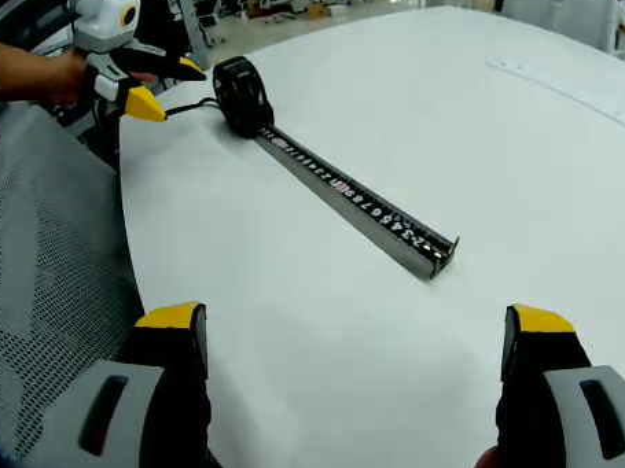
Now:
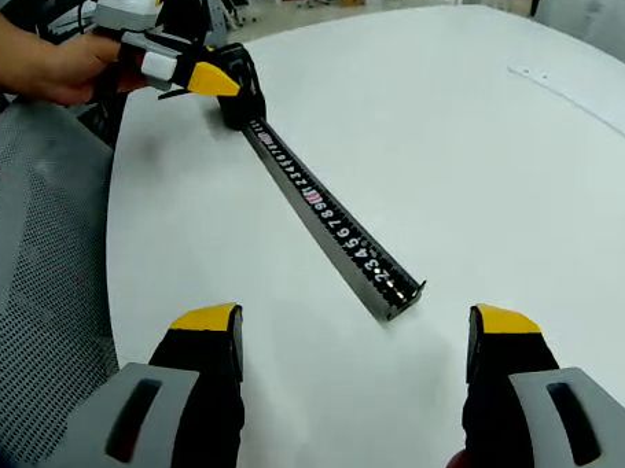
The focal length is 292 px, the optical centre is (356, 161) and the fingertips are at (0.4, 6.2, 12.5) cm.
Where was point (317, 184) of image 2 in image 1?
[342, 175]
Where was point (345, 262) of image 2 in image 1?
[383, 237]
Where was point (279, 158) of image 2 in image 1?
[299, 158]
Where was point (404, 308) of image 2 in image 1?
[442, 268]
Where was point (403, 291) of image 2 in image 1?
[438, 250]
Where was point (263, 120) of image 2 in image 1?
[272, 126]
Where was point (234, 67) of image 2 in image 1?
[242, 79]
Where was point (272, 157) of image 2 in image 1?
[291, 158]
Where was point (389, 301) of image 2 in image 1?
[431, 259]
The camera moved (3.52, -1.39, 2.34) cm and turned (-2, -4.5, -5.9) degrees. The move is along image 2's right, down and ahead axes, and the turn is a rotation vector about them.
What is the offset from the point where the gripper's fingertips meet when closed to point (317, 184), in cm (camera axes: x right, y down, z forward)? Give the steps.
In image 1: (342, 175)
Lens distortion: small
Corrected for the turn = (342, 175) rotated by (2, 4.5, 5.9) degrees = (364, 164)
Parallax in x = 364 − 317 = 47 px
Pixels from centre = 364 − 356 = 8 px
Depth = (focal length × move right − pixels from centre × move ahead) / parallax = (292 × 3.52 − 8 × 2.34) / 47 = (1027.84 − 18.72) / 47 = 1009.12 / 47 = 21.5 cm
Right of the camera = (x − centre x) × depth / focal length = (317 − 356) × 21.5 / 292 = -2.9 cm
Down from the camera = (y − centre y) × depth / focal length = (184 − 161) × 21.5 / 292 = 1.7 cm
From the fingertips = (right, down, depth) − fingertips = (-2.9, 1.7, 21.5) − (0.4, 6.2, 12.5) = (-3.3, -4.5, 9.0) cm
Between the fingers? no
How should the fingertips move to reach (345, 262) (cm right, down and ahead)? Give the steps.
In image 1: (383, 237)
Lens distortion: small
Corrected for the turn = (383, 237) rotated by (2, 4.5, 5.9) degrees = (398, 230)
Parallax in x = 398 − 345 = 53 px
Pixels from centre = 398 − 356 = 42 px
Depth = (focal length × move right − pixels from centre × move ahead) / parallax = (292 × 3.52 − 42 × 2.34) / 53 = (1027.84 − 98.28) / 53 = 929.56 / 53 = 17.5 cm
Right of the camera ≈ -0.7 cm
Down from the camera ≈ 6.4 cm
From the fingertips = (right, down, depth) − fingertips = (-0.7, 6.4, 17.5) − (0.4, 6.2, 12.5) = (-1.1, 0.2, 5.0) cm
Between the fingers? no
